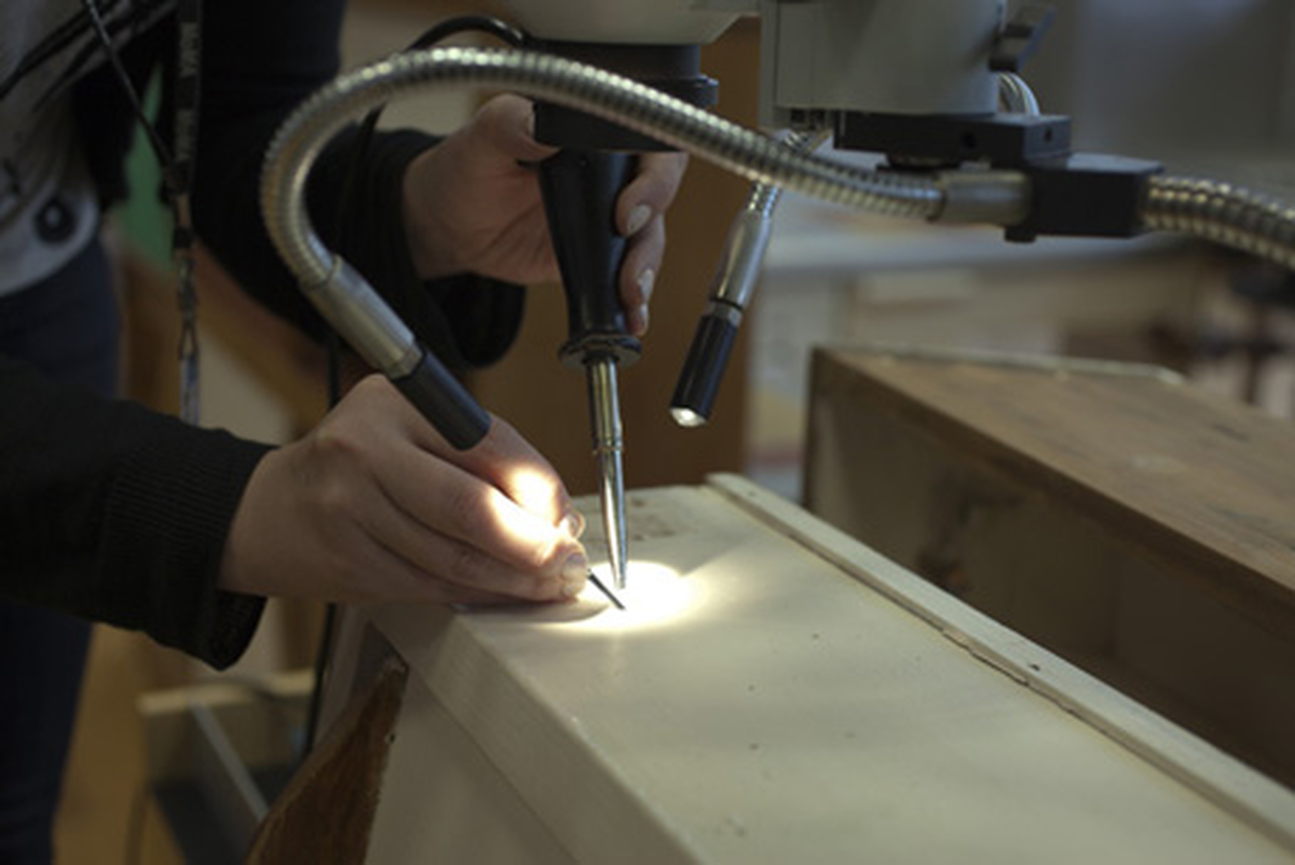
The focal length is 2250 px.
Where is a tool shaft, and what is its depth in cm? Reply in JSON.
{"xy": [609, 457], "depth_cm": 84.5}
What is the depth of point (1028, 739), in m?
0.751
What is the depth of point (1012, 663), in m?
0.797
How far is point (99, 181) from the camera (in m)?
1.098
